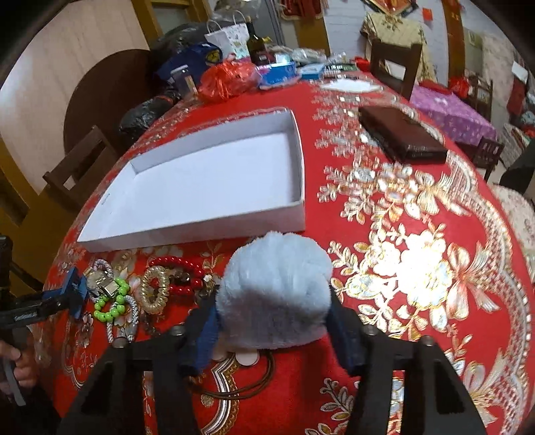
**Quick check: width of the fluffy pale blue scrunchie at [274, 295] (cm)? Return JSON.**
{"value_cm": 5.5}

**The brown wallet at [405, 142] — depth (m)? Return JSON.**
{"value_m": 0.193}

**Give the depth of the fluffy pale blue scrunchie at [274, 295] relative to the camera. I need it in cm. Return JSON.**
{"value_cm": 9.1}

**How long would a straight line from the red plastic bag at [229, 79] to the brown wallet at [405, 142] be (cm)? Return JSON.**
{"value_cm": 57.5}

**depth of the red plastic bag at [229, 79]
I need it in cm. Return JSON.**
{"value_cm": 50.4}

